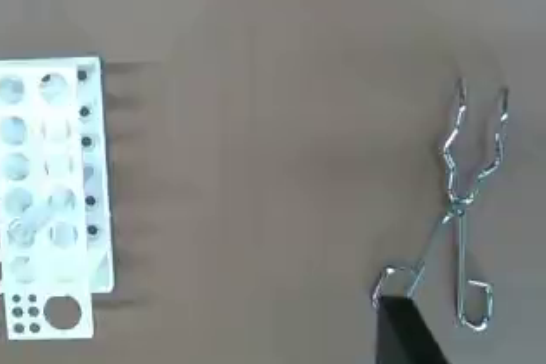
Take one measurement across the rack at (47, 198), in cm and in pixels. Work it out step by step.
Actual size ≈ 22.7 cm
Edges: (39, 59), (58, 339)
Size in the image = √((58 - 39)² + (339 - 59)²) = 281 px
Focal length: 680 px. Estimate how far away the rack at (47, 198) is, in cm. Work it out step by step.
Distance = focal length · actual size / size in the image = 680 · 22.7 / 281 = 54.9 cm
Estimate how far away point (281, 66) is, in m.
0.606
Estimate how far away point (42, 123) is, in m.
0.527
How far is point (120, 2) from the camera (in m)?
0.603
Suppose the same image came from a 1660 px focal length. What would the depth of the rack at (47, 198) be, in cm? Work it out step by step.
Distance = focal length · actual size / size in the image = 1660 · 22.7 / 281 = 134.1 cm
